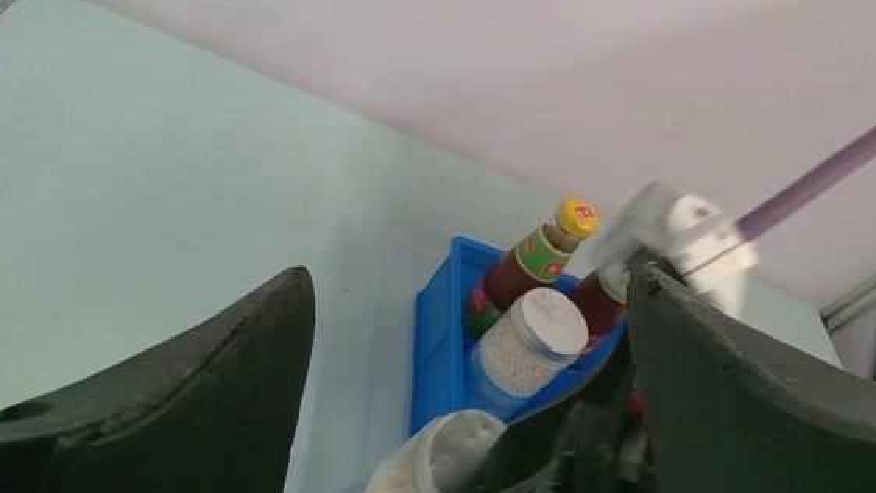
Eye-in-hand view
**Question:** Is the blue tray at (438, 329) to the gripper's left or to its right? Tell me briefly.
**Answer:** Measured against the claw, the blue tray at (438, 329) lies left.

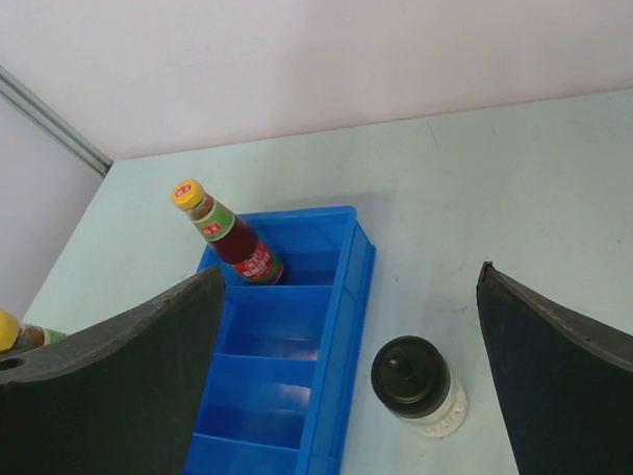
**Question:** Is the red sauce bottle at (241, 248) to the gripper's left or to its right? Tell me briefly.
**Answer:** Measured against the claw, the red sauce bottle at (241, 248) lies left.

